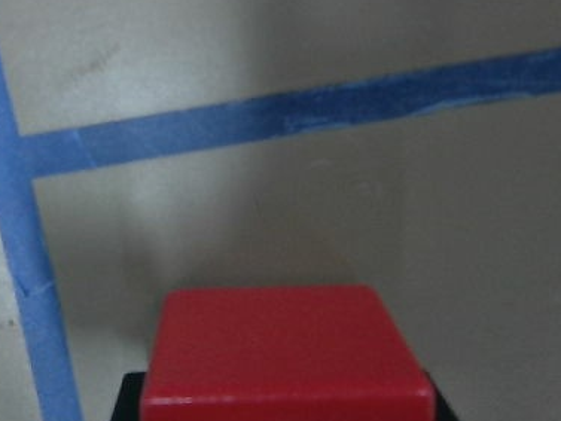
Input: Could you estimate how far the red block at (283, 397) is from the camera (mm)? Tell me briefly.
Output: Somewhere near 121 mm.
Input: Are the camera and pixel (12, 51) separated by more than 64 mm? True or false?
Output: true
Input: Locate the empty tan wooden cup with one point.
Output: This image doesn't seem to have an empty tan wooden cup in it.
